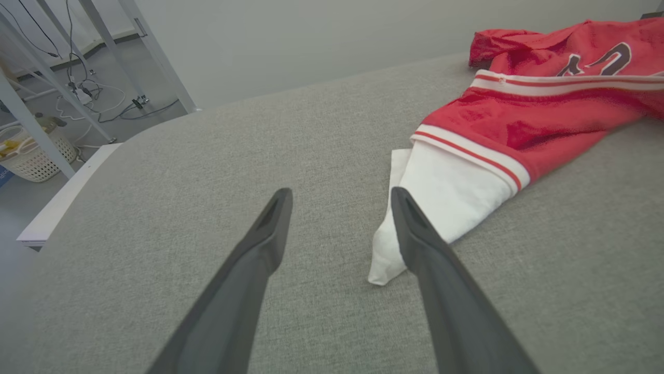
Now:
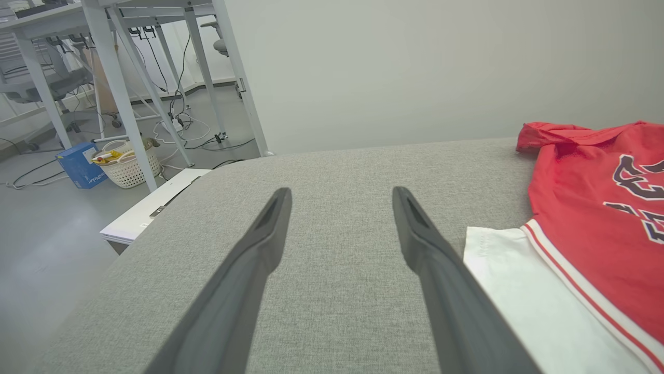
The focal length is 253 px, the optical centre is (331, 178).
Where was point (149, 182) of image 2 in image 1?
[64, 169]
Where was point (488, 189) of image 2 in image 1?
hidden
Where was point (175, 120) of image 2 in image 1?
[79, 91]
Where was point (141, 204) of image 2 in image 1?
[58, 197]
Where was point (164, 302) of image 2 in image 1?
[87, 316]
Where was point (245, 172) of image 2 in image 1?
[165, 136]
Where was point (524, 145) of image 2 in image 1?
[477, 57]
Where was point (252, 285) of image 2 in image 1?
on the gripper
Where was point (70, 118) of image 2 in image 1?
out of view
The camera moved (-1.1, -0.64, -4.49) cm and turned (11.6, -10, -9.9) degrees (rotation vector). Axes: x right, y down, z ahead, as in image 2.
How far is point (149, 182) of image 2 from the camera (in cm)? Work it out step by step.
Same point in image 1: (64, 169)
Lens distortion: too large to triangulate
Depth ≈ 101.1 cm
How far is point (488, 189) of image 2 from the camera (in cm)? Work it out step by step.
Same point in image 1: hidden, so can't triangulate
Depth ≈ 28.8 cm
